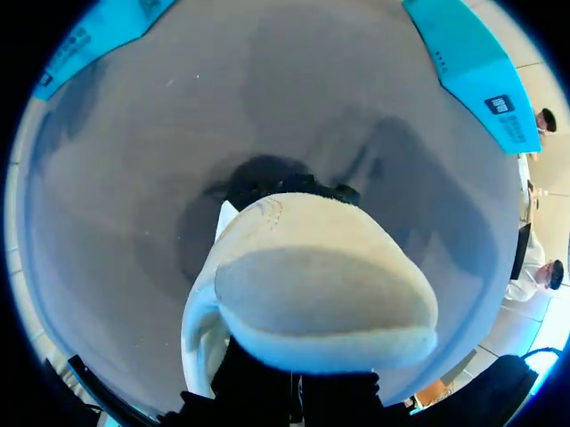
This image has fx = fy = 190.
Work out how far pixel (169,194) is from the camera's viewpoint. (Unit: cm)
Estimated at 11.3 centimetres.

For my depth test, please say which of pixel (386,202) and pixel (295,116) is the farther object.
Pixel (386,202) is more distant.

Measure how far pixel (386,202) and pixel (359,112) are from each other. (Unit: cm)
8.2 centimetres or so.

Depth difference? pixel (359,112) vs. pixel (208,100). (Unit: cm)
2.5 centimetres behind.

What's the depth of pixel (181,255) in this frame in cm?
I'd say 11.9 centimetres.

